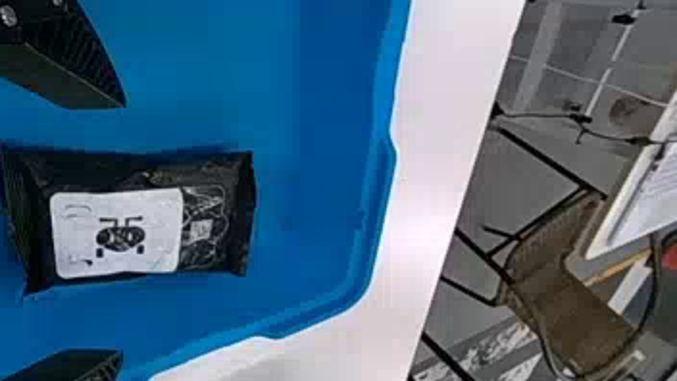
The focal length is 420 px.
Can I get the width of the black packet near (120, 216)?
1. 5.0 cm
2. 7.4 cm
2. 7.4 cm
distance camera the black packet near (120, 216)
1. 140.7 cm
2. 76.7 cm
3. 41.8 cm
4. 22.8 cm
4. 22.8 cm
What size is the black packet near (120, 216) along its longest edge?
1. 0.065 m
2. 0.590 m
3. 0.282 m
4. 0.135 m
4. 0.135 m
